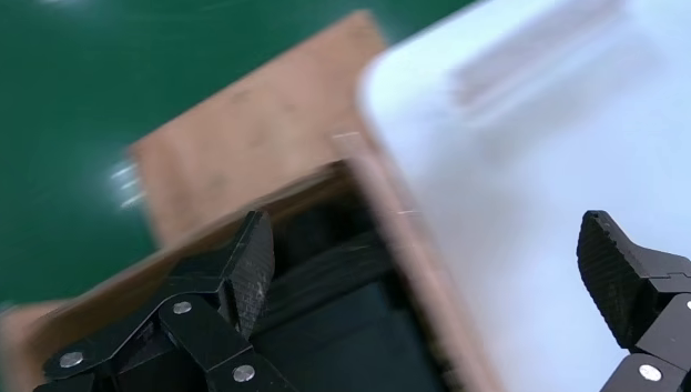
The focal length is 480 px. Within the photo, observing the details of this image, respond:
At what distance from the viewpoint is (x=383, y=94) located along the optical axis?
45.3cm

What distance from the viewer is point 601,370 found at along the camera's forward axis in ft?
1.38

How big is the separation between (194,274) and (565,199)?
393 millimetres

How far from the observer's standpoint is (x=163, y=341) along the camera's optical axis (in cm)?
10.8

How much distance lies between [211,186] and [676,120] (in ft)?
2.54

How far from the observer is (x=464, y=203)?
44.9 centimetres

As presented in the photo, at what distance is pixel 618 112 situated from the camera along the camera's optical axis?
1.407 ft

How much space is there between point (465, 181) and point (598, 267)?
314 mm

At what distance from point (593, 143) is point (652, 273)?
360 millimetres

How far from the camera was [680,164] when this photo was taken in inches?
16.33

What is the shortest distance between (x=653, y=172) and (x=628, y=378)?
416 millimetres

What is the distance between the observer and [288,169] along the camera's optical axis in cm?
91.2

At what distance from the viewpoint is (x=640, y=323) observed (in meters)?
0.12

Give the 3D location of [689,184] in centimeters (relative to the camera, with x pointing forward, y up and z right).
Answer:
(41.2, 1.0, 31.4)

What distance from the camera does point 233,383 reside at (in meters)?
0.09

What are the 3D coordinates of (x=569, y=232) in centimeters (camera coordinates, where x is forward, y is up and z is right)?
(43.0, -3.4, 20.8)

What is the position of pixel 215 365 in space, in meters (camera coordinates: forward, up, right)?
(0.092, -0.032, -0.024)

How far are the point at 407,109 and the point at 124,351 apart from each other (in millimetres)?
380
